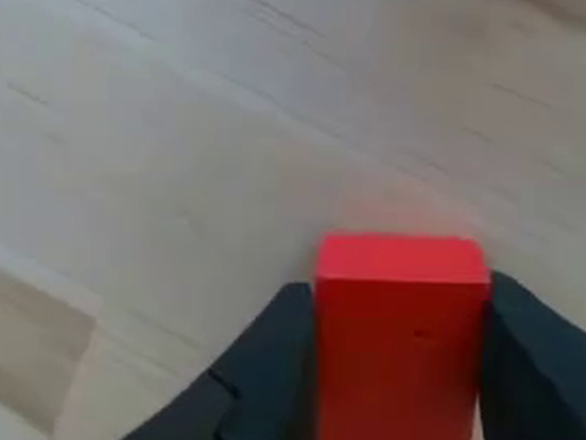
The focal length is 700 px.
What's the 3D distance the red block at (398,372) to the spot at pixel (426,318)? Measure in cm. Leave out the unit. 0.9
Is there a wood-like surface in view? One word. Yes
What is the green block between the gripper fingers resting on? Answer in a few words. The block is red, not green.
What is the depth value of the spot at pixel (494,162)? Measure in cm. Leave out the unit. 9.0
Looking at this photo, what's the depth of the red block at (398,372)? Measure in cm. Leave out the unit. 9.4
How far is it from the spot at pixel (132,86) over to the spot at pixel (327,151)? Measure in cm. Leave out the unit. 2.8
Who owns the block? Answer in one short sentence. The photo can't show who owns it.
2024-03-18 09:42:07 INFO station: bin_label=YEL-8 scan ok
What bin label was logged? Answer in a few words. YEL-8
